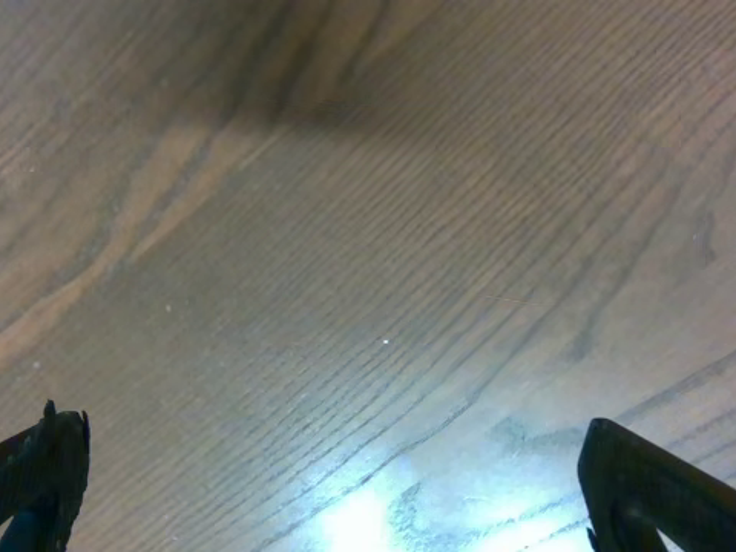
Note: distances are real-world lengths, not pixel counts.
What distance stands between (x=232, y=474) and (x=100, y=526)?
0.080 m

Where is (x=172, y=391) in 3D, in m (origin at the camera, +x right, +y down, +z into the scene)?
(-0.103, 0.061, 0.254)

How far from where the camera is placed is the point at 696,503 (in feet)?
0.229

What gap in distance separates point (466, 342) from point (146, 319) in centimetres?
16.5

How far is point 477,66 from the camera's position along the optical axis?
0.803 feet

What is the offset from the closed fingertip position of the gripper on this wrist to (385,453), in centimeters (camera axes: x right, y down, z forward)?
(1.6, 5.6, 16.0)

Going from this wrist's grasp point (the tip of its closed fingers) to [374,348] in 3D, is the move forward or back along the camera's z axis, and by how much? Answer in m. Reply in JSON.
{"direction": "forward", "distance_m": 0.157}

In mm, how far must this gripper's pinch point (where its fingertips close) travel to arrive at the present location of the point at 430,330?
161

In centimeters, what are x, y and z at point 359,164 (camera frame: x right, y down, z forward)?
(-0.5, -5.5, 24.8)

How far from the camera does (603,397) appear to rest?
0.252 meters

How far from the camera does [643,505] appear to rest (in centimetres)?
8.1

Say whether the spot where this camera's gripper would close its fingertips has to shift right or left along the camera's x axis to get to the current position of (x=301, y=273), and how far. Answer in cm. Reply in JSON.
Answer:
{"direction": "left", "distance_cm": 2.7}

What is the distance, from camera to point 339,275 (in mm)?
250

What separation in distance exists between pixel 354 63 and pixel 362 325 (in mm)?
130

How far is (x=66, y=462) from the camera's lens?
0.084m

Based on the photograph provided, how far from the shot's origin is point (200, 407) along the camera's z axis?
25.5cm

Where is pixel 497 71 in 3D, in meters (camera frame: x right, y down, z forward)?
(0.062, -0.099, 0.245)

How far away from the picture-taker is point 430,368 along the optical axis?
25.2cm

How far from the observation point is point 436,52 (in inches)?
9.62

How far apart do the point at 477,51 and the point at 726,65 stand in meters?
0.115

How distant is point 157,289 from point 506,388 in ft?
0.607

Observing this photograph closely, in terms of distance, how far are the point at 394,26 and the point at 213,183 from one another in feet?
0.389
